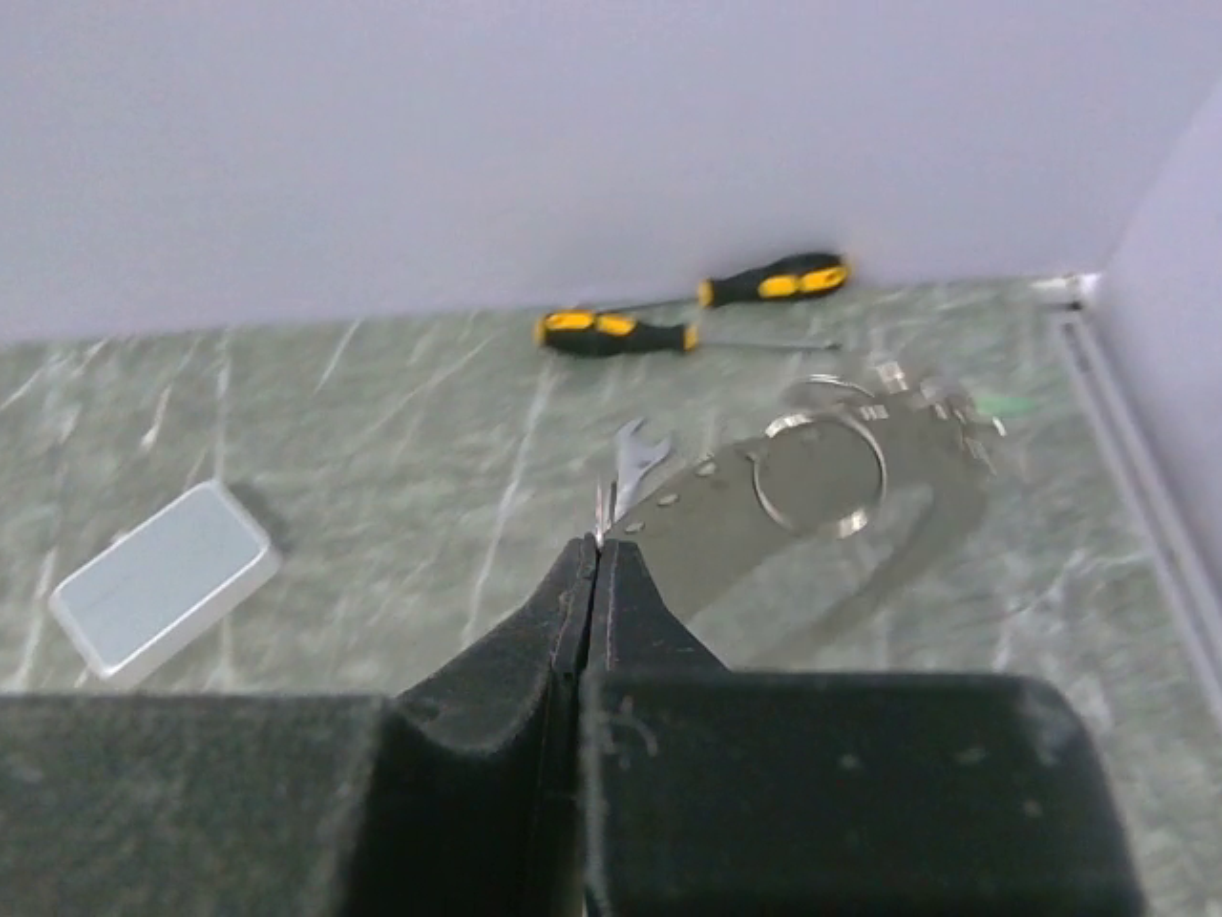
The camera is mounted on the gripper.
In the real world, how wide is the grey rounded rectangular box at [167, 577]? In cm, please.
7.4 cm
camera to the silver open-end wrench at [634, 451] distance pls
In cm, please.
51.4 cm
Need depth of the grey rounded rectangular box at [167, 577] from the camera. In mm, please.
454 mm
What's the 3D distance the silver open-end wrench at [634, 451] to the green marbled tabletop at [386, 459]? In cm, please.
15.5 cm
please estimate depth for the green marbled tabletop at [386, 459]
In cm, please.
51.8 cm
